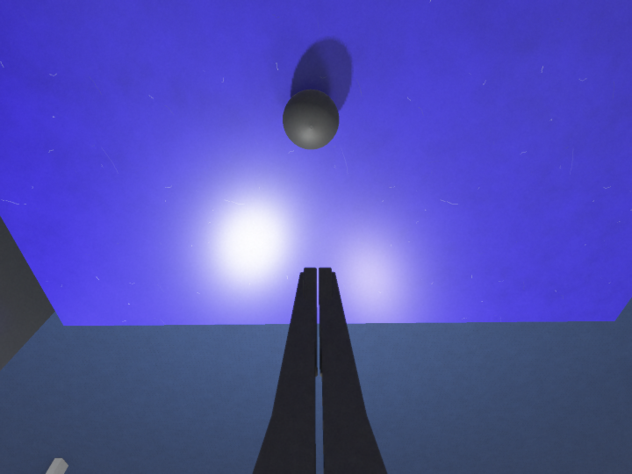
Does the camera see the point at (240, 363) from a shorter distance than the ball at (311, 119)?
A: Yes B: No
=> B
Does the camera see the point at (83, 314) from a shorter distance than the point at (530, 348)?
A: Yes B: No
=> A
Does the camera see the point at (320, 433) from a shorter distance than the point at (557, 345)?
A: Yes B: No
=> B
Does the camera see the point at (147, 462) from a shorter distance than the point at (91, 199)?
A: Yes B: No
=> B
Q: distance between the point at (91, 199) and the ball at (311, 119)?
A: 1.20m B: 0.52m C: 0.35m D: 0.79m
=> C
Distance between the point at (240, 363) and the point at (320, 433) please
A: 0.12m B: 0.79m C: 0.42m D: 0.22m
=> B
